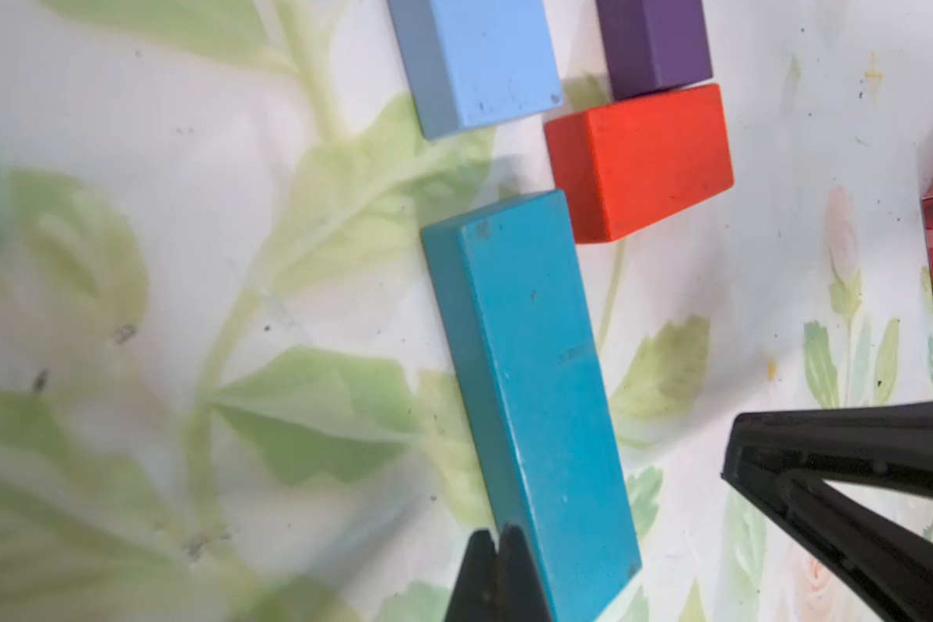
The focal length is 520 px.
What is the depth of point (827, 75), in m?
0.238
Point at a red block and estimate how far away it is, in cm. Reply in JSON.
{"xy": [640, 157], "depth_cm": 13.1}
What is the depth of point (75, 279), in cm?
7.4
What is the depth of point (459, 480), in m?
0.114
